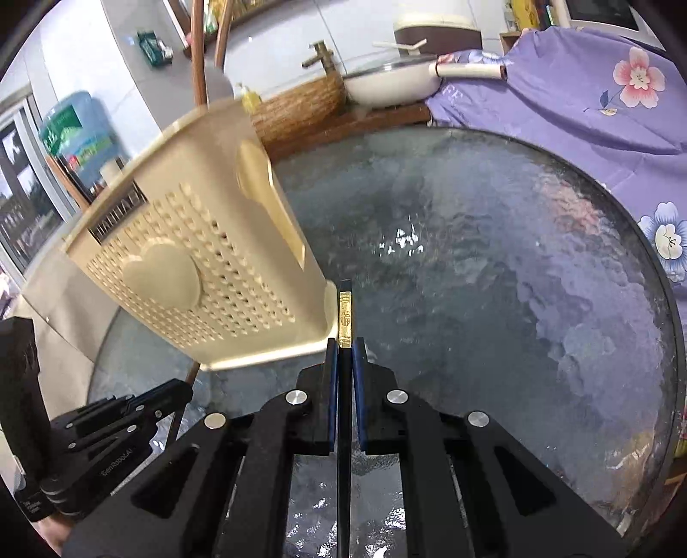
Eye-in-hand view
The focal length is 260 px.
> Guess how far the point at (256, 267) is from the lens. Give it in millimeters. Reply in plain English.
The distance between the lens and the point at (256, 267) is 122 mm.
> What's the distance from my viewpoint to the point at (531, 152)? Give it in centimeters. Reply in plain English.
The point at (531, 152) appears at a camera distance of 25.5 cm.
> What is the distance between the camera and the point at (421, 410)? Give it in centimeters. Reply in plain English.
In camera coordinates, the point at (421, 410) has a depth of 7.1 cm.
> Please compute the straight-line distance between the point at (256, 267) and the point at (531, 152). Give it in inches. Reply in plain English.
The segment joining the point at (256, 267) and the point at (531, 152) has a length of 14.1 in.
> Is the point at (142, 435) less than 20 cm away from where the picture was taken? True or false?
true
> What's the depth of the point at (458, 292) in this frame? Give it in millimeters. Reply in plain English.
The distance from the camera to the point at (458, 292) is 168 mm.
